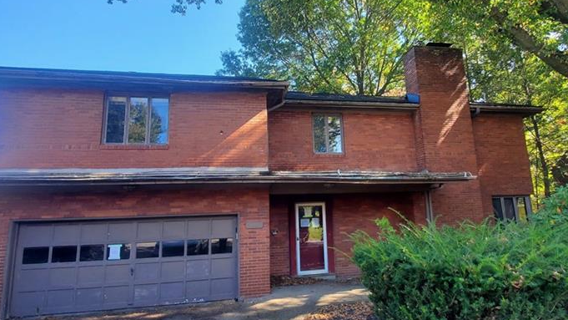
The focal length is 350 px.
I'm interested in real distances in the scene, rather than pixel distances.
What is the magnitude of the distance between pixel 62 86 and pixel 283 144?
6.59m

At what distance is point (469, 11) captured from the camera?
1006cm

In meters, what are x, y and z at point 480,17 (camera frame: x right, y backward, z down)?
(5.66, -9.76, -4.10)

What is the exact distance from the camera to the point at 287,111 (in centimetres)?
1208

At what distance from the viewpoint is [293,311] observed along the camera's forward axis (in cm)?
825

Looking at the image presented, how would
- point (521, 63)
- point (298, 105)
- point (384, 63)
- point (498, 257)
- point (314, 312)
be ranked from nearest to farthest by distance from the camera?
point (498, 257), point (314, 312), point (298, 105), point (521, 63), point (384, 63)

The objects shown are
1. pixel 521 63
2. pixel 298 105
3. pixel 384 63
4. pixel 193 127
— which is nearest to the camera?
pixel 193 127

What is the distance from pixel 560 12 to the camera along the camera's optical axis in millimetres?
8928

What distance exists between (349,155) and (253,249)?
15.7ft

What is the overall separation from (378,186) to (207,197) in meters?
5.38

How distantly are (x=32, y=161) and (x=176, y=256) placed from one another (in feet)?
14.4

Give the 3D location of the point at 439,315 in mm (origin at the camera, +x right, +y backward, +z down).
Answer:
(1579, -3631, 1554)

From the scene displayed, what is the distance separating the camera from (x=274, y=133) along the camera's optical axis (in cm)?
1188

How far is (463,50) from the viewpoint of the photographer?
1377 centimetres

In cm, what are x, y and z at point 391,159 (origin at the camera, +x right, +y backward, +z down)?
(390, -1261, -6)

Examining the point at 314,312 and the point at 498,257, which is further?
the point at 314,312

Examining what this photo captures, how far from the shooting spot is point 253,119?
1030 centimetres

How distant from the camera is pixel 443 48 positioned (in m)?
13.3

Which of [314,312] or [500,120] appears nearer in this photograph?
[314,312]

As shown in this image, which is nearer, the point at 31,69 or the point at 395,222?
the point at 31,69

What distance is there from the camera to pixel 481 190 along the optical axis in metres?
13.1

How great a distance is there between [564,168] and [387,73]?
10276 mm

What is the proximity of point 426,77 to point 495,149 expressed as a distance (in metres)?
3.95
